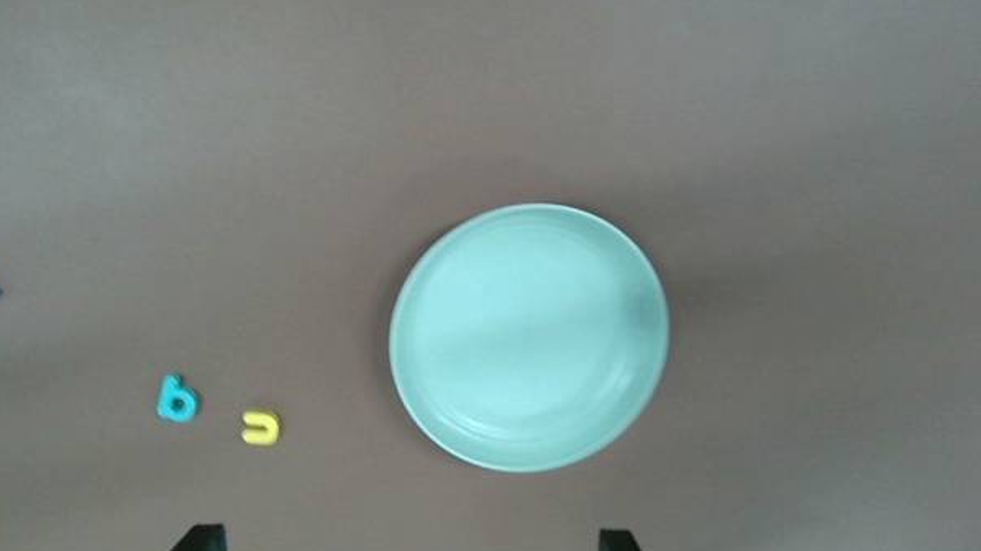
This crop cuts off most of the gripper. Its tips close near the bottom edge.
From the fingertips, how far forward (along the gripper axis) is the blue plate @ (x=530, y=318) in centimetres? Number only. 30.5
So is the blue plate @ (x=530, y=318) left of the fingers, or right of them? right
